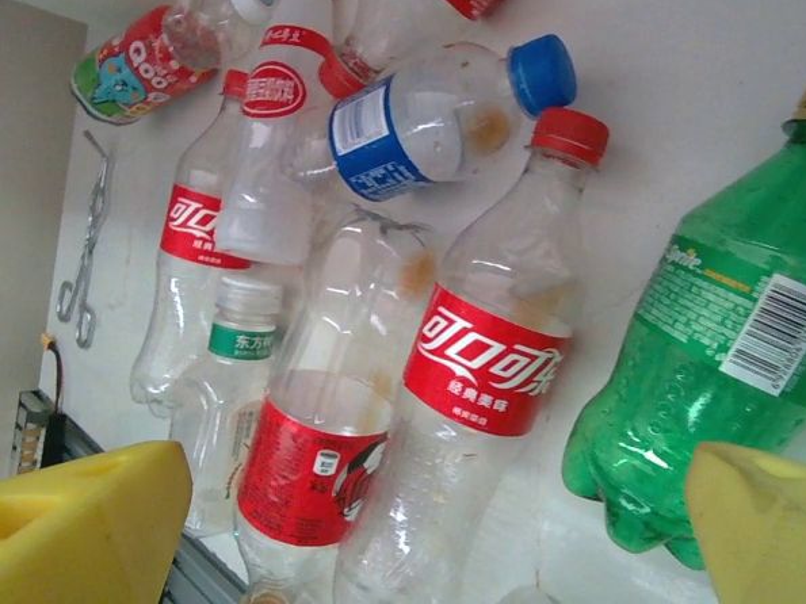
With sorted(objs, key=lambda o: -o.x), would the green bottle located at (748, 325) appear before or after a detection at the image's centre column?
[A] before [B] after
A
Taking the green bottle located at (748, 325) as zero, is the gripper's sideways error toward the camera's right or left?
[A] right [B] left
B
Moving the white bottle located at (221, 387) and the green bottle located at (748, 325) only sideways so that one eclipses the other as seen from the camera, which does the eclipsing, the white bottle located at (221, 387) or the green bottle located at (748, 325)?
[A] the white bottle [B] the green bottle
B
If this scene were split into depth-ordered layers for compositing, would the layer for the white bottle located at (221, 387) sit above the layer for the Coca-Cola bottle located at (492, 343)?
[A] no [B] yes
A
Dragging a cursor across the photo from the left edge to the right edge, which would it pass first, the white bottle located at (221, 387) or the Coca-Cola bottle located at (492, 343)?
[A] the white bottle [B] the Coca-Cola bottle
A
